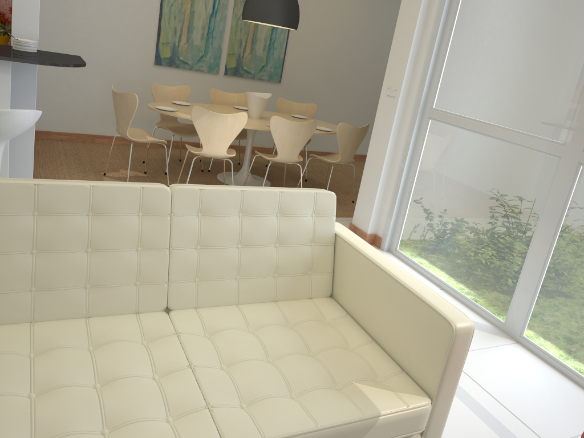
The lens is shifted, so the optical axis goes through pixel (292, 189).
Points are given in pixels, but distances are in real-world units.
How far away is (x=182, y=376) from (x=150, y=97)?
16.9 ft

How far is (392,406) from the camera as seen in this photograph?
1713 millimetres

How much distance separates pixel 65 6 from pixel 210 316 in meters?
4.85

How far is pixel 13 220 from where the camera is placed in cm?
175

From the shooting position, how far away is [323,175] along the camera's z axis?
663 centimetres

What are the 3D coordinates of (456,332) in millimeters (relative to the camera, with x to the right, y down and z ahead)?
(562, 489, 1726)

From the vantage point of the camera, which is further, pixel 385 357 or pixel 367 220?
pixel 367 220

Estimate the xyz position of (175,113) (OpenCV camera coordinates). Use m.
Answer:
(-1.12, -0.73, 4.87)

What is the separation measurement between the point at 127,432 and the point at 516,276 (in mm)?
2664

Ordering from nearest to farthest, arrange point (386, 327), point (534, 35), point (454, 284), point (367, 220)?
point (386, 327)
point (534, 35)
point (454, 284)
point (367, 220)

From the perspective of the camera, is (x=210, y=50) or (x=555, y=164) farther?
(x=210, y=50)

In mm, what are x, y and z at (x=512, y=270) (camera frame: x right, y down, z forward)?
(1440, 527, 3289)

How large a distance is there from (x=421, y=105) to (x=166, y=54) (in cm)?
350

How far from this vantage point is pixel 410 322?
191cm

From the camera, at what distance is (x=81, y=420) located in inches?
56.0

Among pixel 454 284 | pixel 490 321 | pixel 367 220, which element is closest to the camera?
pixel 490 321

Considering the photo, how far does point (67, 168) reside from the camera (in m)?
5.01

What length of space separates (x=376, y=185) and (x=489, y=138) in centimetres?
110

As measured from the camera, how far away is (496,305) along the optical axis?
11.1 ft

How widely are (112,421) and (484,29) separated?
3.33 metres

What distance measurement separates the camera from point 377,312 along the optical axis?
2085 mm

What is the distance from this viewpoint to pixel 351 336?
82.7 inches

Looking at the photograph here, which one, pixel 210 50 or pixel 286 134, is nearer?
pixel 286 134
